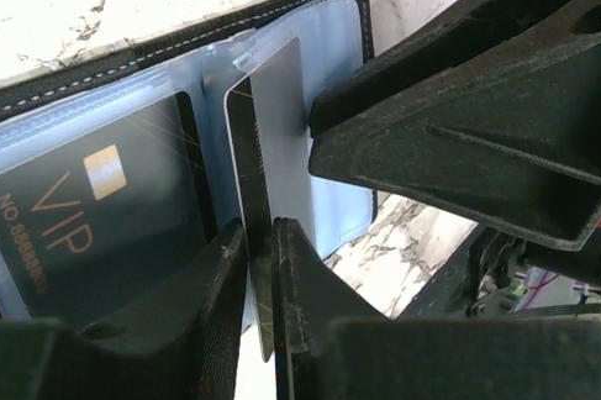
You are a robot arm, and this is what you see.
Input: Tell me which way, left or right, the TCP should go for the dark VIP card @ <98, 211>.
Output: left
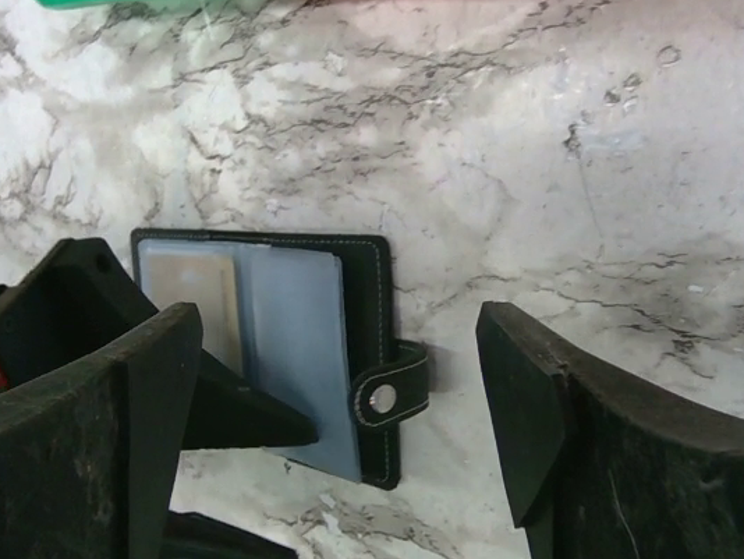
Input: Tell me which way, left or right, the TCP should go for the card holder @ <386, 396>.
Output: right
